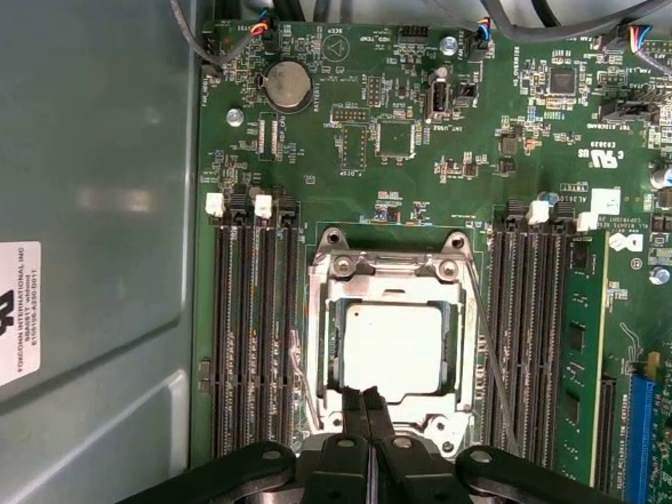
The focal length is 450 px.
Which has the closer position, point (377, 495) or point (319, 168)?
point (377, 495)

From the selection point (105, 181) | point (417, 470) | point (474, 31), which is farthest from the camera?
point (474, 31)

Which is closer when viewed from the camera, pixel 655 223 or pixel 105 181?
pixel 105 181

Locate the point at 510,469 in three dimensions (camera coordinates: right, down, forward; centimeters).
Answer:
(3.9, 4.9, 10.0)

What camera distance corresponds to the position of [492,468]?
10.1 centimetres

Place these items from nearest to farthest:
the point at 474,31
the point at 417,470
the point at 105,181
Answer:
the point at 417,470
the point at 105,181
the point at 474,31

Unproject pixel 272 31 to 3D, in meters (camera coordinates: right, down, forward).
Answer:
(-0.027, -0.093, 0.191)

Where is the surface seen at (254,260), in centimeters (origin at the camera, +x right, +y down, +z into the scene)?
(-3.7, 0.4, 20.6)

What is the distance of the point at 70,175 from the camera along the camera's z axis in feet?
0.39

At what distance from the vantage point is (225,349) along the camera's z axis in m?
0.21

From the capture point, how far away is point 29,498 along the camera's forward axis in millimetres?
110

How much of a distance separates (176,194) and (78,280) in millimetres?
78

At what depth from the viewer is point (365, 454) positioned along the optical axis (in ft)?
0.35

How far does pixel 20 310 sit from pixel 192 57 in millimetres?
142

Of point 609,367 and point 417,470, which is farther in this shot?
point 609,367

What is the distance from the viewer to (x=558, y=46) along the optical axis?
0.20 m

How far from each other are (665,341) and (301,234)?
0.18m

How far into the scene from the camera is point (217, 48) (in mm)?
206

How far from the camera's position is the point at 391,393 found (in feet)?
0.66

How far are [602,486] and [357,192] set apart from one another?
18.0cm

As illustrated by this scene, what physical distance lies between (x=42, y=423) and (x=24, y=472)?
1.1cm

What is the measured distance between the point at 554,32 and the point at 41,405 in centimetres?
22.9

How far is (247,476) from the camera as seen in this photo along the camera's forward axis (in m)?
0.10
